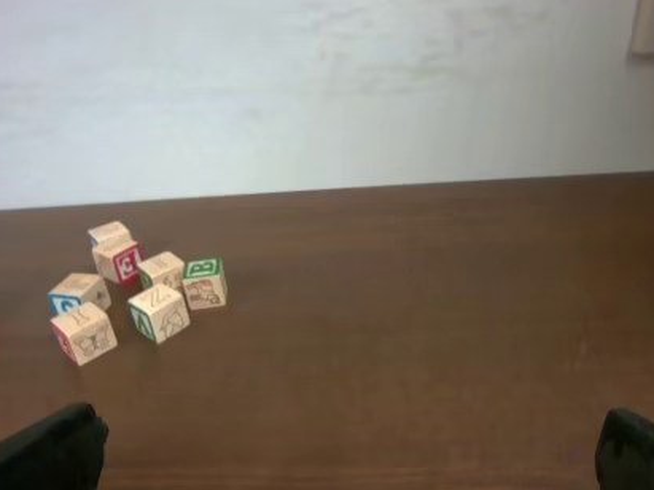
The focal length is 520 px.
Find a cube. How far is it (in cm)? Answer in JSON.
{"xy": [85, 333], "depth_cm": 36.8}
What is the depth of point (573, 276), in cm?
44.4
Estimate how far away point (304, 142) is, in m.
0.604
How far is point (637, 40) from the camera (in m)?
0.556
